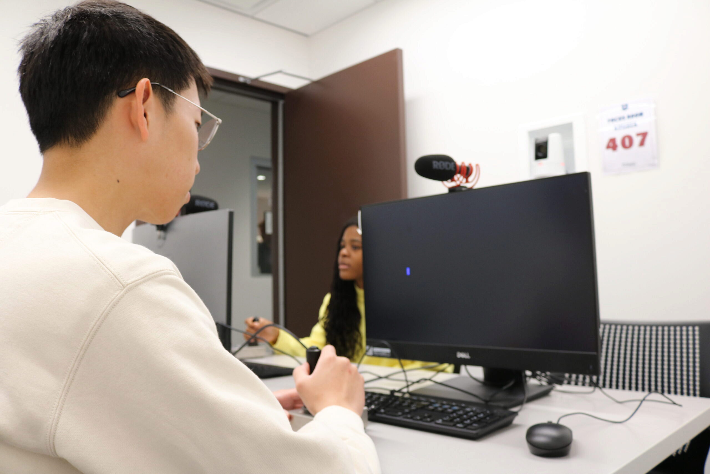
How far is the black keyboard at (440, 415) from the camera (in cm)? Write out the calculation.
Edges: (365, 399), (511, 423)
True size across the line of sight ≈ 27.1 cm
Size in the image = √((511 − 365)² + (423 − 399)²) = 148 px
Focal length ≈ 520 px
Distance = focal length × true size ÷ size in the image = 520 × 27.1 ÷ 148 = 95.2 cm
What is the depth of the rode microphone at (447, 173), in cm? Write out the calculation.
Edges: (415, 161), (478, 180)
True size across the line of sight ≈ 15.7 cm
Size in the image = √((478 − 415)² + (180 − 161)²) = 66 px
Distance = focal length × true size ÷ size in the image = 520 × 15.7 ÷ 66 = 123.7 cm
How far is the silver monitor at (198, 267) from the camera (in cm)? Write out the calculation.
Edges: (228, 209), (228, 325)
True size across the line of sight ≈ 30.0 cm
Size in the image = 325 − 209 = 116 px
Distance = focal length × true size ÷ size in the image = 520 × 30.0 ÷ 116 = 134.5 cm
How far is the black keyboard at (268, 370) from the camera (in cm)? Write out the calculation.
Edges: (242, 362), (293, 369)
True size across the line of sight ≈ 14.7 cm
Size in the image = √((293 − 242)² + (369 − 362)²) = 51 px
Distance = focal length × true size ÷ size in the image = 520 × 14.7 ÷ 51 = 149.9 cm
